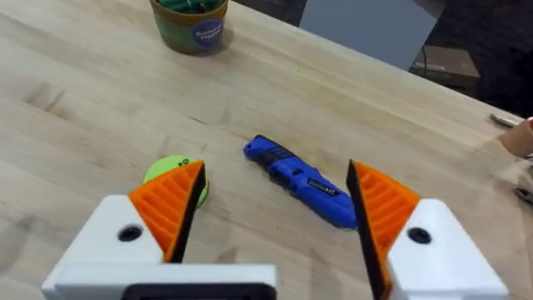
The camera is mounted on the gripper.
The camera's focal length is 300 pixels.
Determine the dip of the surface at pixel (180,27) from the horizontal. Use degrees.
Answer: 88
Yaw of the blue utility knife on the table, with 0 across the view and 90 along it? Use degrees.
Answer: 40
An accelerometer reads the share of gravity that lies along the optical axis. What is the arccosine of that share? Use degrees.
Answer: 28
